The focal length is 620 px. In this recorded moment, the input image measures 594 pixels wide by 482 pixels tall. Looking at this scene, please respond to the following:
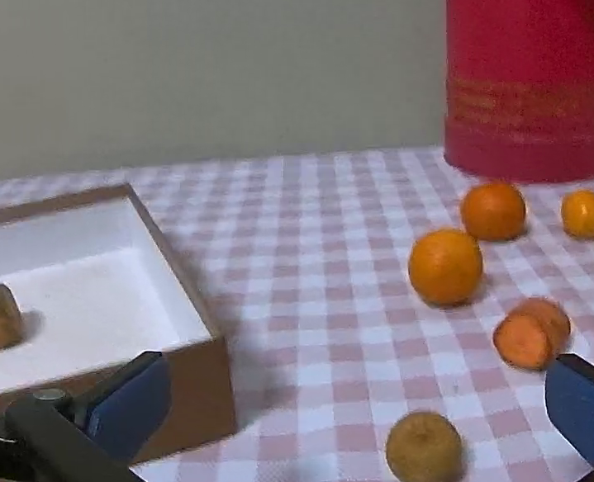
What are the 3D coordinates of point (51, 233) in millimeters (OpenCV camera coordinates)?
(-160, -3, 380)

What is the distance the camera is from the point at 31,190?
551 mm

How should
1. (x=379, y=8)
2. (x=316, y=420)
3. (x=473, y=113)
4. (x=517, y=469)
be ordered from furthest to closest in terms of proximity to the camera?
(x=379, y=8) → (x=473, y=113) → (x=316, y=420) → (x=517, y=469)

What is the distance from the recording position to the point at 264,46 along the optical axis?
57.9cm

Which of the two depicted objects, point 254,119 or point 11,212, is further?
point 254,119

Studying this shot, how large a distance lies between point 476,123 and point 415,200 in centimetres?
9.0

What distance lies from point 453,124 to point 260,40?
0.679 feet

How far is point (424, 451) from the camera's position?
0.19 metres

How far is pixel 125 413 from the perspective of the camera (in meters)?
0.12

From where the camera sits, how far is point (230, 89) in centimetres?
59.7

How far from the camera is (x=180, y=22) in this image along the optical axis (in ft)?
1.87

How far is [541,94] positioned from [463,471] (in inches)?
13.09

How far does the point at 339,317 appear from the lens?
0.31 m

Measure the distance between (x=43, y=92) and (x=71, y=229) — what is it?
0.944 feet

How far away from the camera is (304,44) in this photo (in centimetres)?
57.7

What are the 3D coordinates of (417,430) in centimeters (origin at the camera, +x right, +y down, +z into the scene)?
(3.9, 6.4, 19.7)

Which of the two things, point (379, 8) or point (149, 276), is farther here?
point (379, 8)

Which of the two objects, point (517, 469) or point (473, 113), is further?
point (473, 113)

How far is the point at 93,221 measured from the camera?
388 mm

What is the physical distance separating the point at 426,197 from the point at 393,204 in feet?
0.10

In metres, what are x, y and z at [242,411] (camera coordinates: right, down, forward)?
(-0.023, 0.071, 0.250)

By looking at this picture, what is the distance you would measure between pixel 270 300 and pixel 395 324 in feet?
0.24

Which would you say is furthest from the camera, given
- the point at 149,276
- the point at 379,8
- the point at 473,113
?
the point at 379,8
